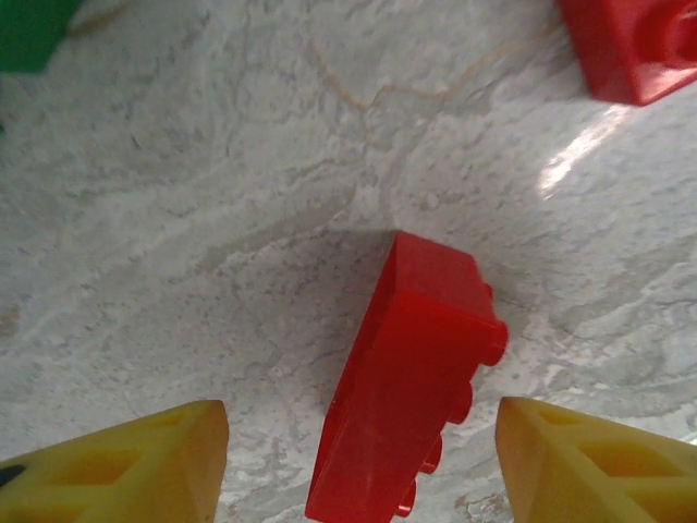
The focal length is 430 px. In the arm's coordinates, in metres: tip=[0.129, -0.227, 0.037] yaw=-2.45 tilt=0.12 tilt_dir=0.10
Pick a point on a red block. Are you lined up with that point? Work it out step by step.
Red block: pixel (431, 327)
Where the gripper would land: (359, 423)
Gap right in the picture ≈ 0.014 m
Gap up in the picture ≈ 0.029 m
Picture right, in the arm's axes = (cos(yaw), sin(yaw)) = (cos(-2.45), sin(-2.45)) = (-0.770, -0.638)
Picture up, in the arm's axes = (-sin(yaw), cos(yaw)) = (0.638, -0.770)
Move = gap right × picture right + gap up × picture up = 0.014 × (-0.770, -0.638) + 0.029 × (0.638, -0.770) = (0.008, -0.031) m
New position = tip + move = (0.129, -0.227) + (0.008, -0.031) = (0.137, -0.258) m
Distance to move = √(0.008² + (-0.031)²) = 0.032 m
Lined up (within 0.02 m)? 0.032 ≥ 0.02, so no
